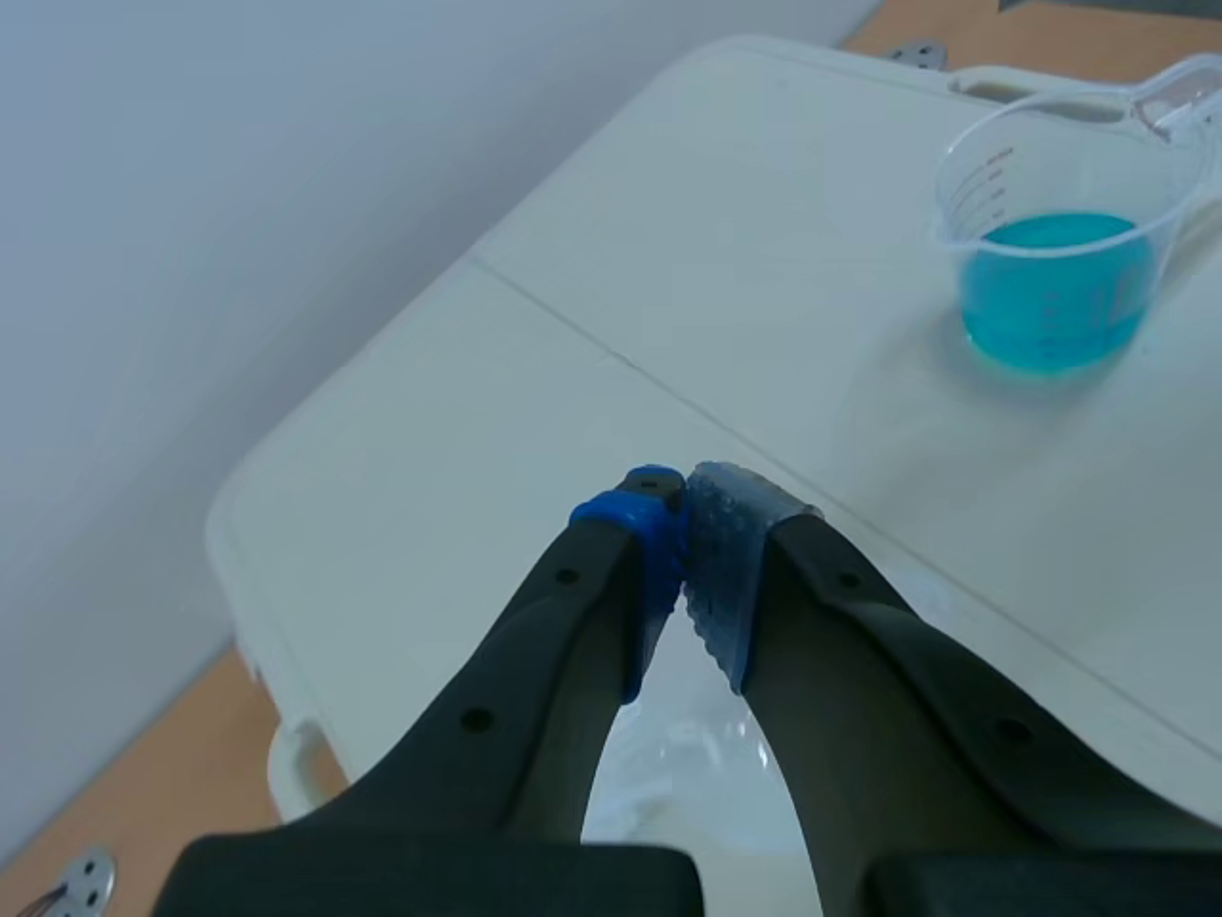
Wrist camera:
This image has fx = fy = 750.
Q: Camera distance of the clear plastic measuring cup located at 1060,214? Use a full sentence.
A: In this image, the depth of the clear plastic measuring cup located at 1060,214 is roughly 34.3 centimeters.
